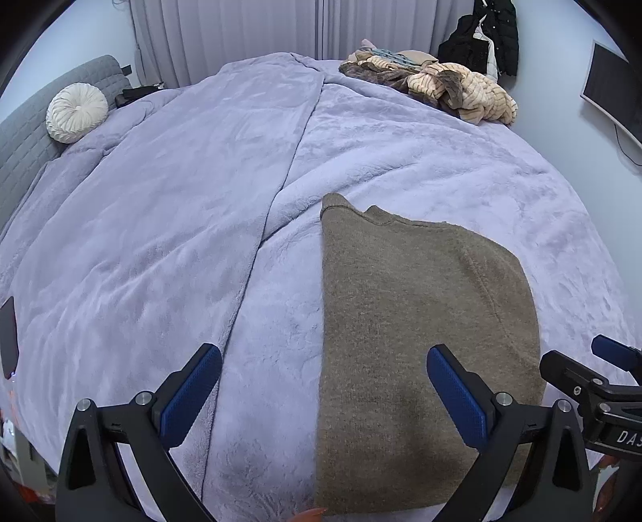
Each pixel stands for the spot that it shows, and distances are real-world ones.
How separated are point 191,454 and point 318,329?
6.34 inches

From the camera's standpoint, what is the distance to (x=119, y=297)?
0.692 ft

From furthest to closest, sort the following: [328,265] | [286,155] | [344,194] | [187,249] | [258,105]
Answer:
[258,105] > [286,155] > [344,194] > [187,249] > [328,265]

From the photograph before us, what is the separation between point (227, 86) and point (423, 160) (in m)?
0.806

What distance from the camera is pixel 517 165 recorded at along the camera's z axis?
37.3 centimetres

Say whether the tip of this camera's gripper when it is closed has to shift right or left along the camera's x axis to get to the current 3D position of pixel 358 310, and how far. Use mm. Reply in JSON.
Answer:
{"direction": "right", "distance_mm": 26}

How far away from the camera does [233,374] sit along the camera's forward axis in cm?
19.3

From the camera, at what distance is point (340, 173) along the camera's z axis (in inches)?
13.43

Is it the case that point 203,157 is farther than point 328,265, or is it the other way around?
point 203,157

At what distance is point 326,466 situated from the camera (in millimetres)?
128

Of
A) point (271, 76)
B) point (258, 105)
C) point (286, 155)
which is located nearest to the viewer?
point (286, 155)

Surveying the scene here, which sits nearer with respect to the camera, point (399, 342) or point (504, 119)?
point (399, 342)

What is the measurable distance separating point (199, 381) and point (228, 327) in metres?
0.134

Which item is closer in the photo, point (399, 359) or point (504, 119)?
point (399, 359)

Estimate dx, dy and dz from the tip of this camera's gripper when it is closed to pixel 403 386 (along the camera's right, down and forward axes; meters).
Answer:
(0.053, 0.039, 0.015)

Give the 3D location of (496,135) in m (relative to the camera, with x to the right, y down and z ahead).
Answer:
(0.485, -0.389, 0.489)

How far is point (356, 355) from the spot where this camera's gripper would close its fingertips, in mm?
43

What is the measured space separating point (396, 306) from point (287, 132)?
40.2cm

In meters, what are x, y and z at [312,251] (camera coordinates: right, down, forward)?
(-0.012, -0.026, 0.273)

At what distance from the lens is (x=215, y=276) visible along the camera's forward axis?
24.3 cm

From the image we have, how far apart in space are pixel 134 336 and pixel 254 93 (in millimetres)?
738

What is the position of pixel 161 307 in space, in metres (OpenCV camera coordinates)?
(-0.167, 0.034, 0.215)

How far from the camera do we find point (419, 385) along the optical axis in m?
0.146

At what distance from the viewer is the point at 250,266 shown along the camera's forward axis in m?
0.257

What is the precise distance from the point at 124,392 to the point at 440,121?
74.2cm

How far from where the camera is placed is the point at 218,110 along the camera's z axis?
1.600 ft

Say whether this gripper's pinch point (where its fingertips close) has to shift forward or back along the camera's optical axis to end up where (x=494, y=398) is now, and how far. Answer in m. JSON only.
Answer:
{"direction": "back", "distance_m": 0.070}
